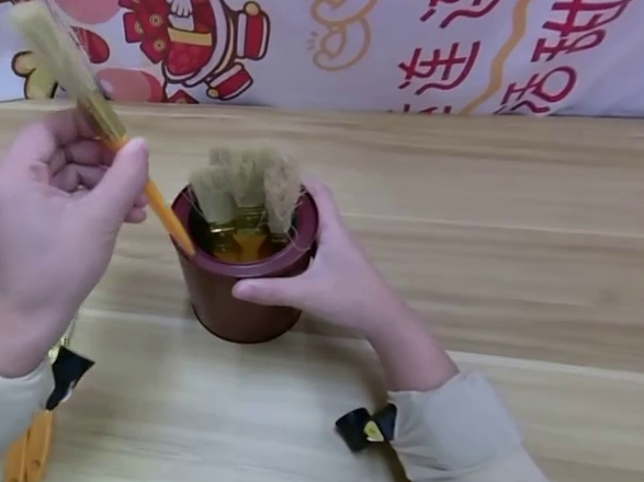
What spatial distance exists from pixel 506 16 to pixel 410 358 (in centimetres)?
35.5

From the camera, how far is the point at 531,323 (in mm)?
490

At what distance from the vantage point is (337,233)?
36.9 cm

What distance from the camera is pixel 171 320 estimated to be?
1.499ft

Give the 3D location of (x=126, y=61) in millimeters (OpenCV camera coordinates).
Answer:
(-211, -219, 558)

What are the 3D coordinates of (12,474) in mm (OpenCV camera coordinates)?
(-239, 205, 359)

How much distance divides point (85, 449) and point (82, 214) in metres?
0.261

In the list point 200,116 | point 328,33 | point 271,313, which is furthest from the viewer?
point 200,116

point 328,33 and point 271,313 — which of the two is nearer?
point 271,313

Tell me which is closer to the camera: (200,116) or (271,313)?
(271,313)

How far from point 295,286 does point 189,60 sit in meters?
0.370

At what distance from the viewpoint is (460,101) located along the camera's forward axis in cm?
60.9

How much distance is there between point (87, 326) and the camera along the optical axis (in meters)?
0.441

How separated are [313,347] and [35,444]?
0.809 feet

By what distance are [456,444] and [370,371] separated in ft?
0.402

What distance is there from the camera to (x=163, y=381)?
0.417 m

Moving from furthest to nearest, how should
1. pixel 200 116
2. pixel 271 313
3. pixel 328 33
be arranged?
pixel 200 116 → pixel 328 33 → pixel 271 313

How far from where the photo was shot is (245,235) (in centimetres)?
37.1

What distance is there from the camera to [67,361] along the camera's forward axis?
1.023 ft

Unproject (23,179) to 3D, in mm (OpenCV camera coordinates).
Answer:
(-133, -32, 217)

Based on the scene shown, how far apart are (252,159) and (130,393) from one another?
24.1 centimetres

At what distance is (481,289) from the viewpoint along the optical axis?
50.5 centimetres
